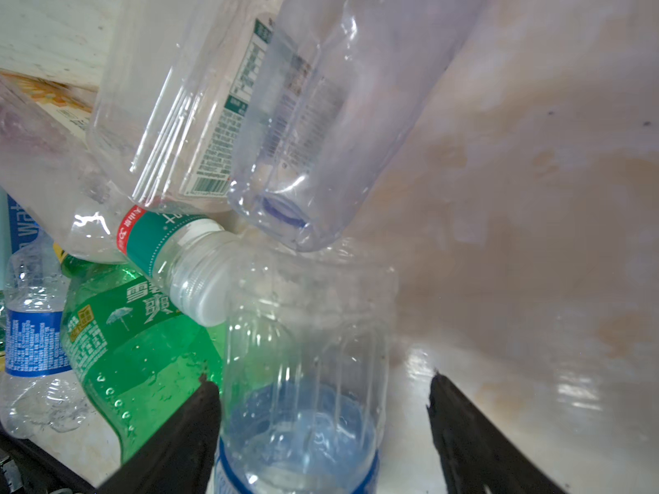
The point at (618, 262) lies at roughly 9.5 centimetres from the camera.
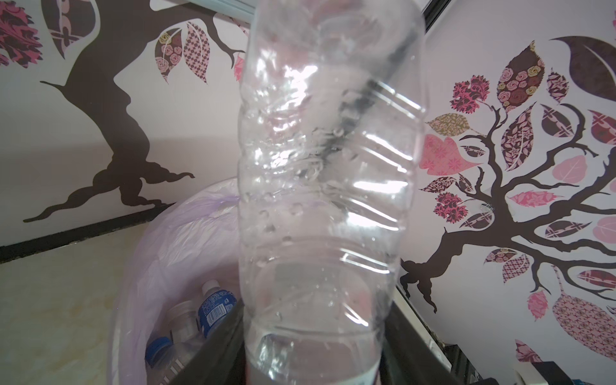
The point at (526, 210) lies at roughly 53.4 centimetres from the camera.
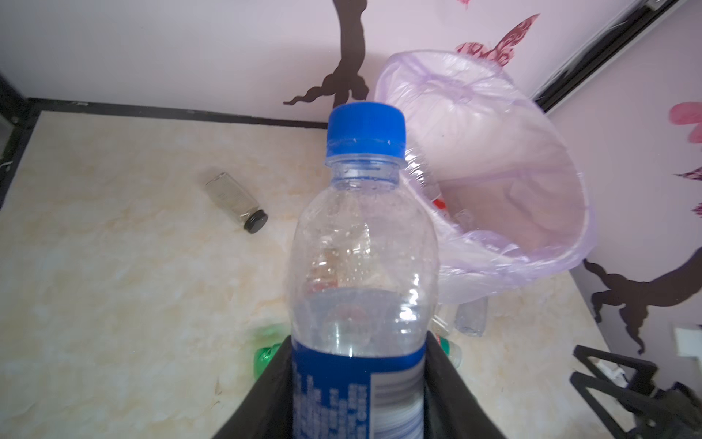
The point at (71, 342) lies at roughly 31.2 centimetres from the camera.
